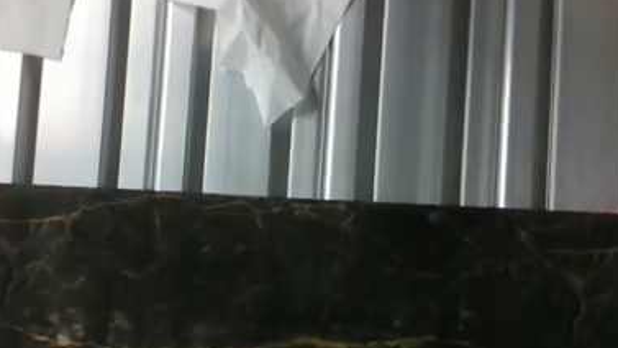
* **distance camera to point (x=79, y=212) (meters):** 0.34
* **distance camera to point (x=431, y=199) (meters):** 0.34
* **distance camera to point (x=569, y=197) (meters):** 0.35
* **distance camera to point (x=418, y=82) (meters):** 0.35
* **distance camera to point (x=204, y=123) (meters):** 0.34
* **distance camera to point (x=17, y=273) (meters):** 0.33
